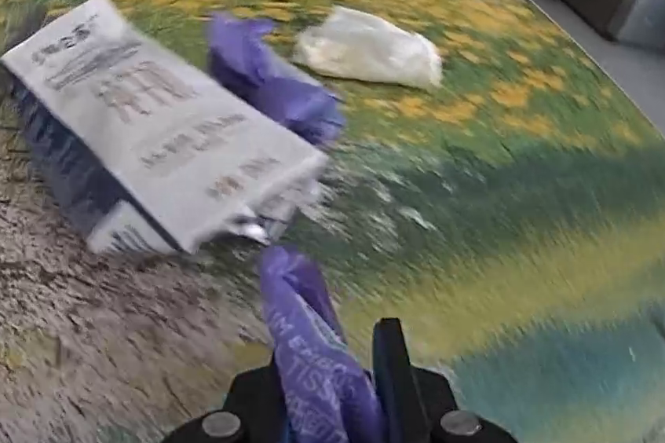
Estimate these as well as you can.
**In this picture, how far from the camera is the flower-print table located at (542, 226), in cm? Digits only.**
19.2

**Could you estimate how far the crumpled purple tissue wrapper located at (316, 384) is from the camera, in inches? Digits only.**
3.5

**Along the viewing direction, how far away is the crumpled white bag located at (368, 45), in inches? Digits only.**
9.2

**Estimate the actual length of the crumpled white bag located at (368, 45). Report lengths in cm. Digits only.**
7.5

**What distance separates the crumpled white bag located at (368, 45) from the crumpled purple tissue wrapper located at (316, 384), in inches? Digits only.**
7.3

